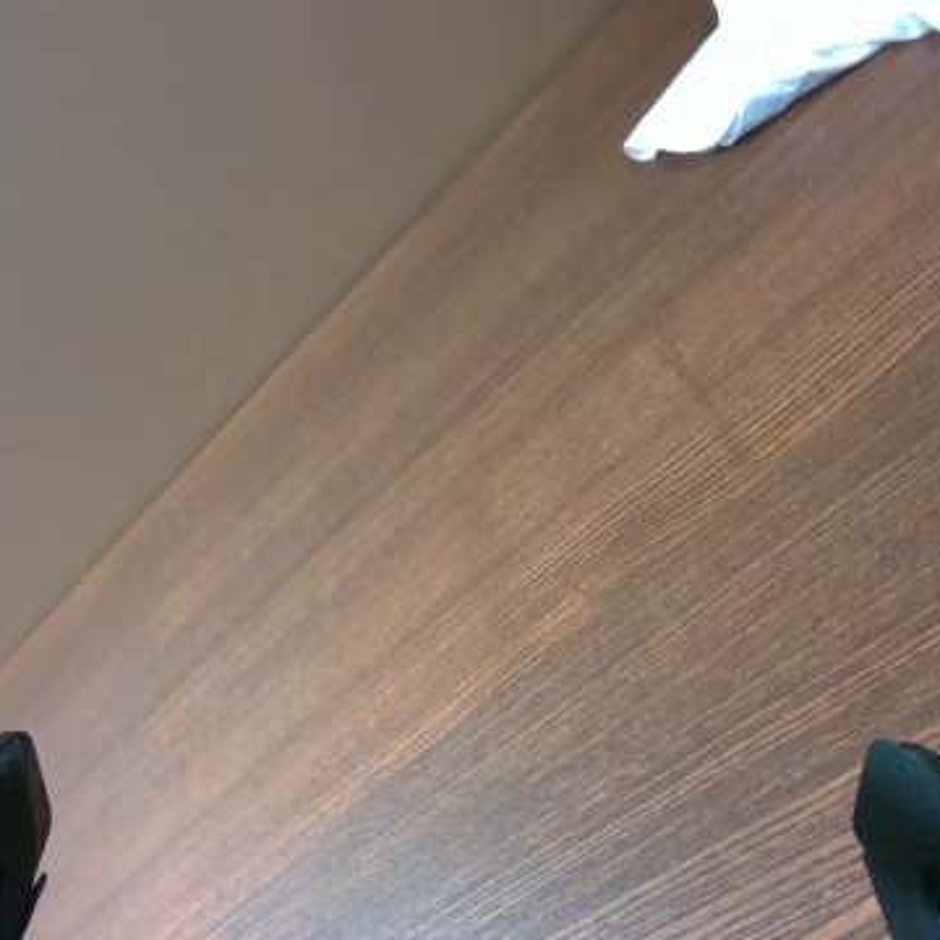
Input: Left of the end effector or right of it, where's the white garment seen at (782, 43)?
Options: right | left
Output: right
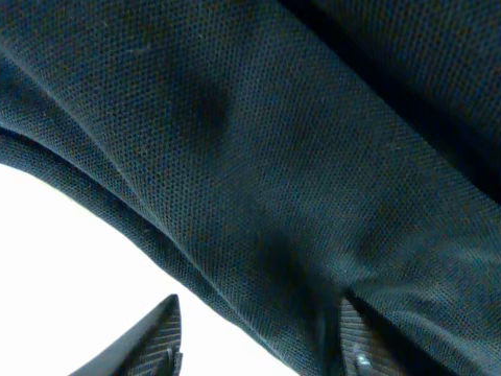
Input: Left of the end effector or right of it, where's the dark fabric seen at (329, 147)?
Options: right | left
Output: right
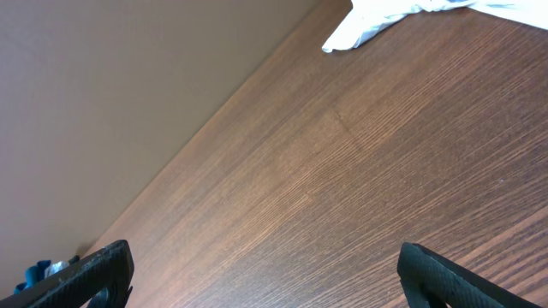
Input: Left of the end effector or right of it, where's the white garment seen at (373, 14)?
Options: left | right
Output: right
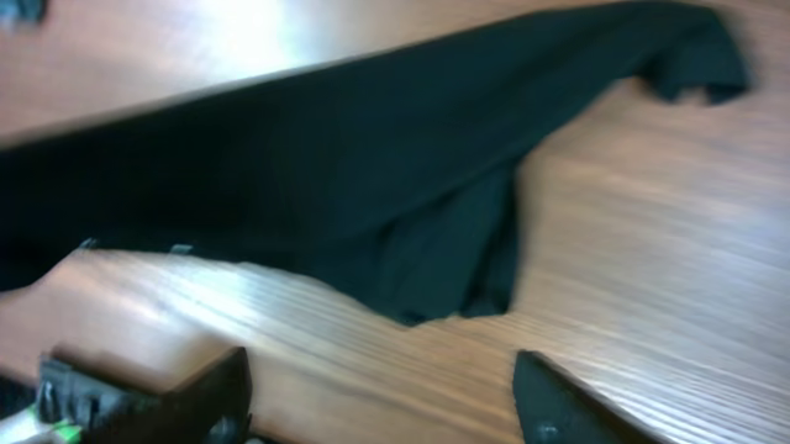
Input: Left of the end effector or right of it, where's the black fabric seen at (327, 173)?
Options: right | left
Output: left
